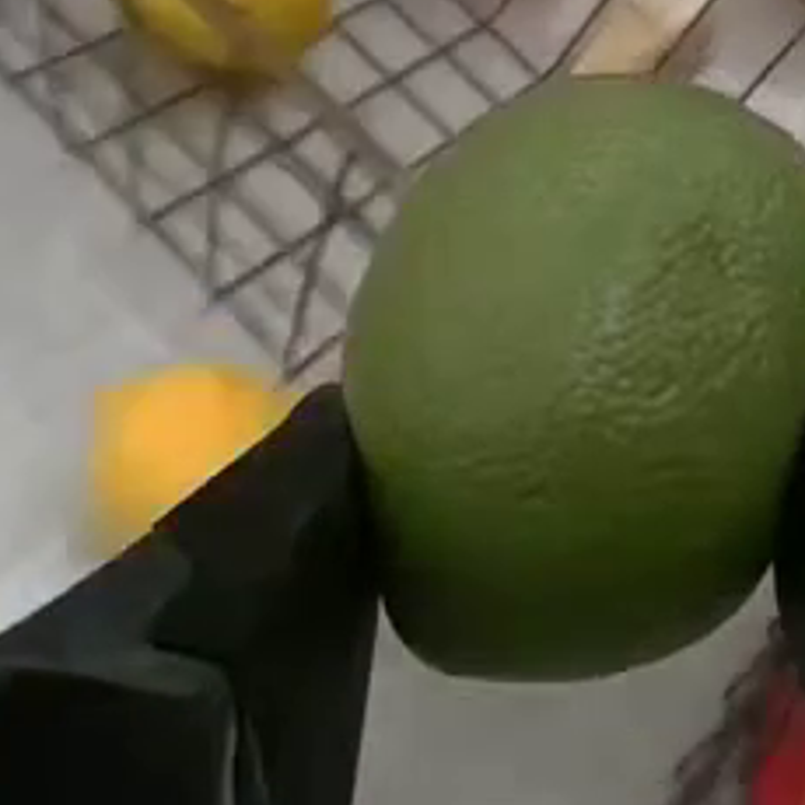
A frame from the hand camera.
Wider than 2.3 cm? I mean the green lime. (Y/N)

Y

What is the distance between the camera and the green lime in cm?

8.4 cm

